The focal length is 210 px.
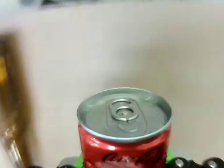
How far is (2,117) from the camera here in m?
0.204

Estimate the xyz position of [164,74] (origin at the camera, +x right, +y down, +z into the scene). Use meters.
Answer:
(0.048, -0.009, 0.194)

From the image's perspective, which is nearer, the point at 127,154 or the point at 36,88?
the point at 127,154

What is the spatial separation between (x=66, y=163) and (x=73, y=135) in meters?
0.114

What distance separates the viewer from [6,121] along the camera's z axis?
0.207m

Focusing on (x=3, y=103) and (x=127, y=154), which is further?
(x=3, y=103)

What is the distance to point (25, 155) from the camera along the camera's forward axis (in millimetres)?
239

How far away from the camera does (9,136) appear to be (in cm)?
21.2

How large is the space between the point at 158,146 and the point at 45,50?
0.145m

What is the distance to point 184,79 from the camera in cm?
19.3

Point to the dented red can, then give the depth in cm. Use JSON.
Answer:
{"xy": [124, 147], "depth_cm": 9.8}

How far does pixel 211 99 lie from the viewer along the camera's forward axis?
0.196m

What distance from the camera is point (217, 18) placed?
17.1 centimetres

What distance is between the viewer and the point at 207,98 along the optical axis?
0.196m

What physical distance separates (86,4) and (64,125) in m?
0.124

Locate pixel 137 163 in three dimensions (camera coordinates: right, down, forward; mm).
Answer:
(13, 40, 102)

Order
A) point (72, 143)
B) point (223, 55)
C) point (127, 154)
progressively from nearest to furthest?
point (127, 154) → point (223, 55) → point (72, 143)

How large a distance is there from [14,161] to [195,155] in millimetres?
219
